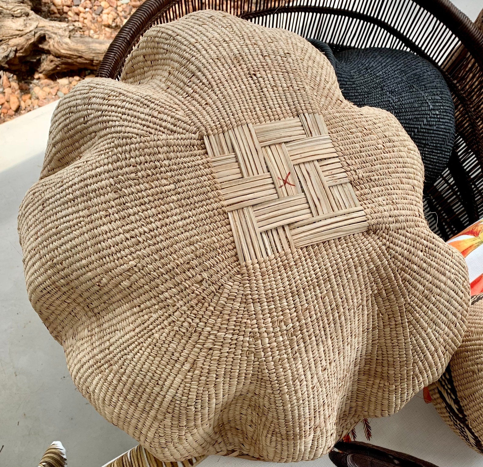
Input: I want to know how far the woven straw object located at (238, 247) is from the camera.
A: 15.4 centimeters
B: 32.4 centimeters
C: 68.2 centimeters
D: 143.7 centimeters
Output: C
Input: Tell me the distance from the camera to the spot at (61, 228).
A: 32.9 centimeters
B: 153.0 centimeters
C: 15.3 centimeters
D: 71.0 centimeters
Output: D
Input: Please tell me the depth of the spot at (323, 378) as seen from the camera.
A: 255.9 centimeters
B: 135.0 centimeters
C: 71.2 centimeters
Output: C
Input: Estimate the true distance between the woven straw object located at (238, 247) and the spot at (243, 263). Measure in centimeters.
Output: 1.7 centimeters.
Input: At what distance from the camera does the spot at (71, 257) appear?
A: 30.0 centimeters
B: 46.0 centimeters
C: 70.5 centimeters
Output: C
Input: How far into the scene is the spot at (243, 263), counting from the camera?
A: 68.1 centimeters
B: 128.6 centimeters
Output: A
